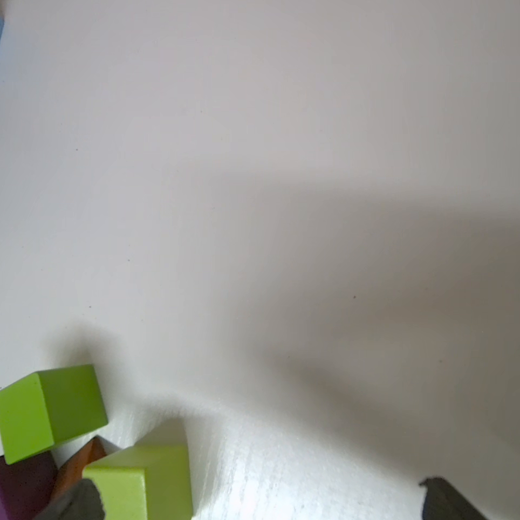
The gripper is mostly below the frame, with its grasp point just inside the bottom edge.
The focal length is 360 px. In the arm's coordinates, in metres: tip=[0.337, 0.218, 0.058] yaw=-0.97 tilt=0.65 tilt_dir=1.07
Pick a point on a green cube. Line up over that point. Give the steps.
Green cube: pixel (142, 499)
Going straight down, the gripper lands at: (294, 449)
Gap right in the picture ≈ -0.050 m
Gap up in the picture ≈ -0.013 m
Picture right, in the arm's axes = (cos(yaw), sin(yaw)) = (cos(-0.97), sin(-0.97)) = (0.565, -0.825)
Picture up, in the arm's axes = (-sin(yaw), cos(yaw)) = (0.825, 0.565)
Move = gap right · picture right + gap up · picture up = -0.050 · (0.565, -0.825) + (-0.013) · (0.825, 0.565) = (-0.039, 0.034) m
Goal = tip + move = (0.337, 0.218) + (-0.039, 0.034) = (0.298, 0.252) m
Length of the move = √((-0.039)² + 0.034²) = 0.052 m
Lined up before moving (within 0.02 m)? 0.052 ≥ 0.02, so no
